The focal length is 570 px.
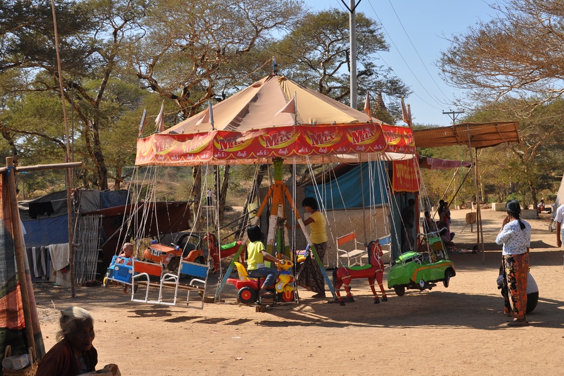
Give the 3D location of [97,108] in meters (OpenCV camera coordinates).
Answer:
(-6.75, -2.92, 20.67)

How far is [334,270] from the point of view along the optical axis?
9.07 meters

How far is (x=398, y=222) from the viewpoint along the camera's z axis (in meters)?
15.3

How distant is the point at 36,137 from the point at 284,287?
19.3 meters

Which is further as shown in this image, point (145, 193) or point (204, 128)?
point (145, 193)

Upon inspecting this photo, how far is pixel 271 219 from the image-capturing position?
9.36 meters

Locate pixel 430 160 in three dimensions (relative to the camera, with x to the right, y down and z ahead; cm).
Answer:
(444, -82, 1692)

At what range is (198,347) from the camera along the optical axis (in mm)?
6707

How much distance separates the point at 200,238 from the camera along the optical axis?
11.8 metres

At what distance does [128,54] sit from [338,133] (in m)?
14.1

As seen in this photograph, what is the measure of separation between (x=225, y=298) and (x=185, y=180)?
37.6m

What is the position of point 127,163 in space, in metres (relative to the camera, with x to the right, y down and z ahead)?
(-7.74, -1.24, 28.33)

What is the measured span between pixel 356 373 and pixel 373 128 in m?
3.94

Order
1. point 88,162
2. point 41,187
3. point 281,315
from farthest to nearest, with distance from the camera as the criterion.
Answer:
point 41,187 → point 88,162 → point 281,315

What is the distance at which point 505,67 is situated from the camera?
56.4 ft

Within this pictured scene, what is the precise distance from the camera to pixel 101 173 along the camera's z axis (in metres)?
21.1

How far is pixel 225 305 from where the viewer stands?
9.75m

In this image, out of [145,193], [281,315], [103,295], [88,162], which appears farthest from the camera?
[145,193]

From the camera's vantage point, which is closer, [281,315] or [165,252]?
[281,315]

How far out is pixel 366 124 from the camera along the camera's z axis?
27.4 feet

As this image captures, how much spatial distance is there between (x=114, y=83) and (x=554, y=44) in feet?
72.8

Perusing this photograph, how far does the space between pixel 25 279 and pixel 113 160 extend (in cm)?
2261

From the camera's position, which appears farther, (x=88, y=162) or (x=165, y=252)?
(x=88, y=162)
